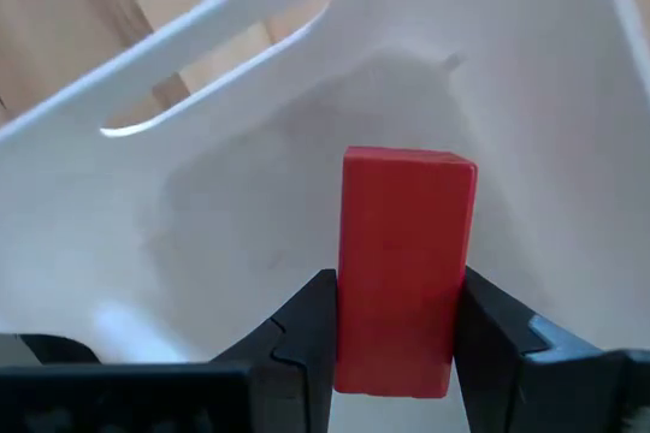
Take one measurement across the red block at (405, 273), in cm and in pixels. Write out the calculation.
Physical span ≈ 2.8 cm
Edge pixels: (338, 269), (463, 277)
Span in pixels = √((463 - 338)² + (277 - 269)²) = 125 px
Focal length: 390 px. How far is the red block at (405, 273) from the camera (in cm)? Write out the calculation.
Depth = focal length · physical span / span in pixels = 390 · 2.8 / 125 = 8.7 cm
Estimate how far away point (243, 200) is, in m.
0.154
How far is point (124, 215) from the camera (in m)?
0.154
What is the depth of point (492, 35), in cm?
14.4
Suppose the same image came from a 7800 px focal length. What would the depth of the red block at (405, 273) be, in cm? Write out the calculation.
Depth = focal length · physical span / span in pixels = 7800 · 2.8 / 125 = 174.7 cm
